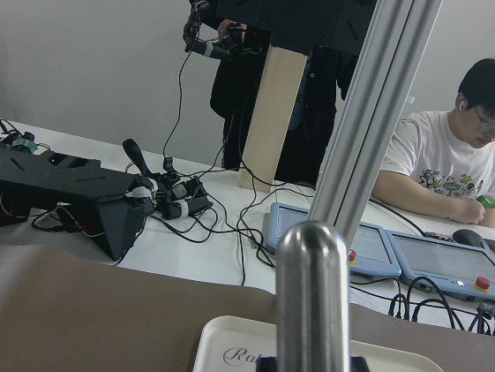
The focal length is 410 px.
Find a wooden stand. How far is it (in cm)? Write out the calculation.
Pixel: (283, 72)
Edge pixels: (255, 175), (288, 50)
Apparent span = √((288 - 255)² + (175 - 50)²) = 129 px
True span ≈ 35.1 cm
Depth = focal length × true span / apparent span = 410 × 35.1 / 129 = 111.6 cm
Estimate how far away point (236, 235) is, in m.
0.91
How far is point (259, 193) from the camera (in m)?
1.16
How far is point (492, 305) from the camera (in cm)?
90.4
